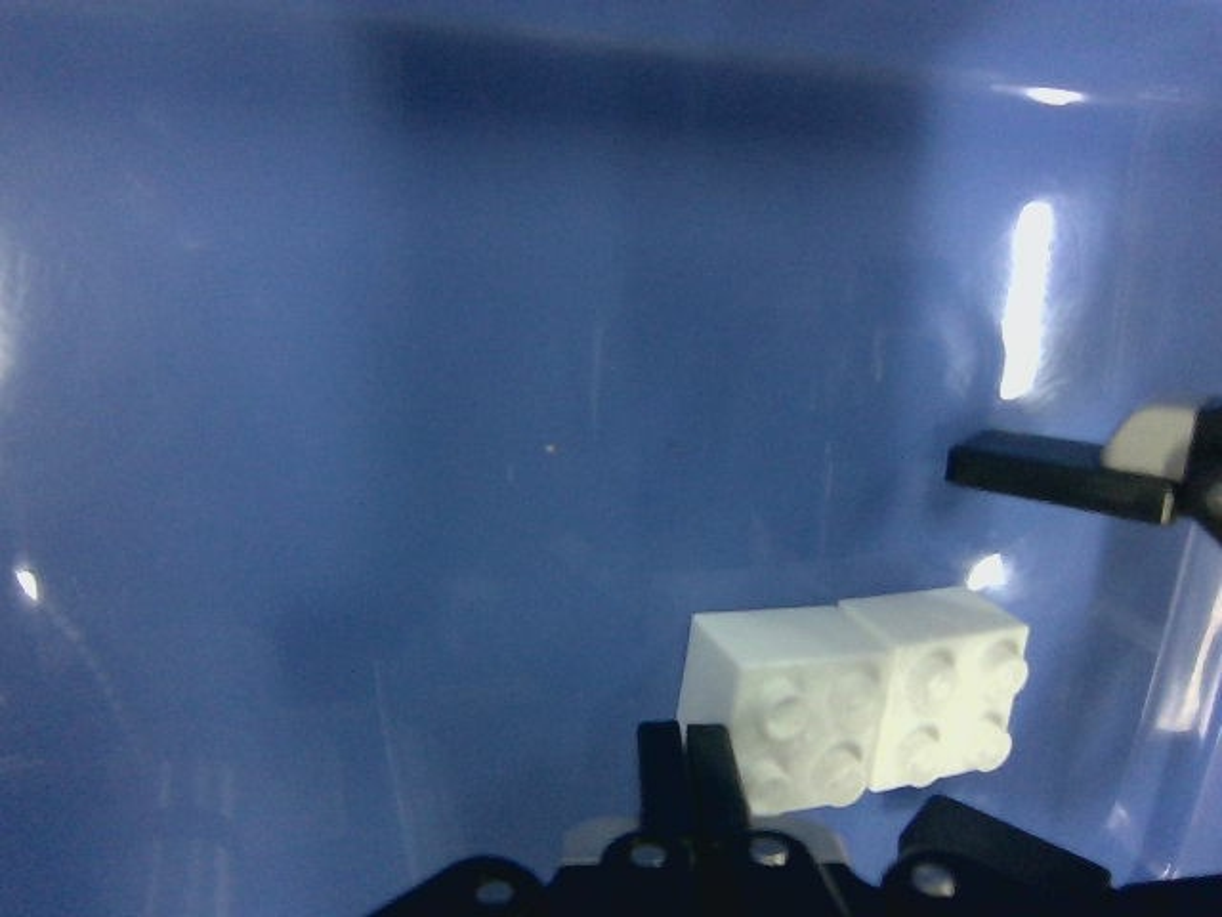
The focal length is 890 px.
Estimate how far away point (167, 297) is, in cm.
11.9
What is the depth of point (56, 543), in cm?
12.4
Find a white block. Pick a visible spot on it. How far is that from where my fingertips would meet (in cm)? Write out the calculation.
Where the fingertips would meet: at (684, 779), depth ≈ 16.0 cm
White block: at (957, 648), depth ≈ 16.5 cm
Forward = object depth - fingertip depth = 16.5 - 16.0 = 0.5 cm
Right of the fingertips ≈ 5.1 cm
Down from the fingertips ≈ -2.3 cm
Distance = √(forward² + right² + down²) = √(0.5² + 5.1² + (-2.3)²) = 5.6 cm
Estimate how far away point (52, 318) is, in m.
0.115
